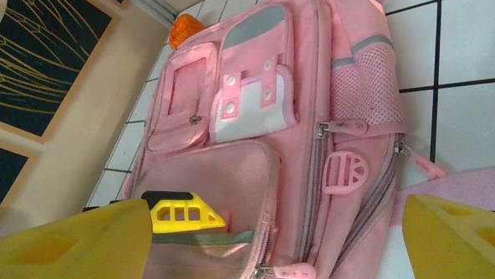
- Q: lateral offset of the student bag @ (276, 131) from the end effector's fingertips.
- Right 0.6 centimeters.
- depth of the student bag @ (276, 131)
- Around 32.0 centimeters.
